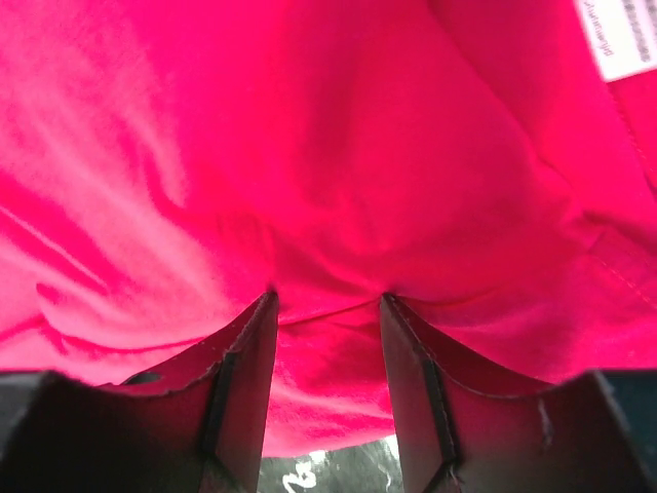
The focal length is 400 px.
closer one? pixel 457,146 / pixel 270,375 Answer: pixel 457,146
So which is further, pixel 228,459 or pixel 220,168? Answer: pixel 220,168
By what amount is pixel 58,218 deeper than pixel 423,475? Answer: ~2.4 inches
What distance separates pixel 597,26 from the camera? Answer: ~3.6 inches
